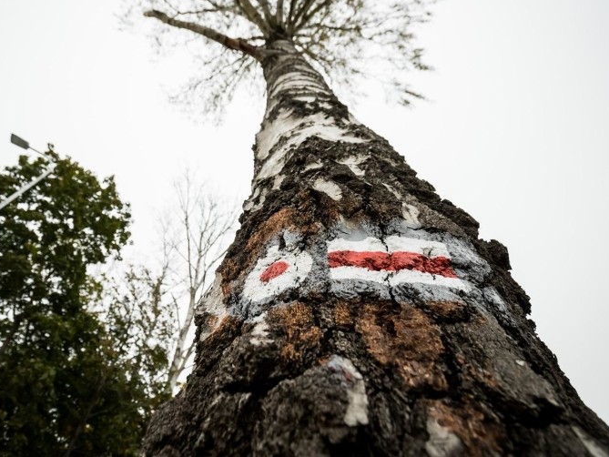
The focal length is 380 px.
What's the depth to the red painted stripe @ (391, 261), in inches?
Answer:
The camera is 11.3 in from the red painted stripe @ (391, 261).
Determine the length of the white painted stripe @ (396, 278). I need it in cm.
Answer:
I'd put the white painted stripe @ (396, 278) at 9.9 cm.
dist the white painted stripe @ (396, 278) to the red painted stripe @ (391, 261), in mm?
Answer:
It's about 16 mm.
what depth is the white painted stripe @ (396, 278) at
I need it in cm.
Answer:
Maybe 27.3 cm.
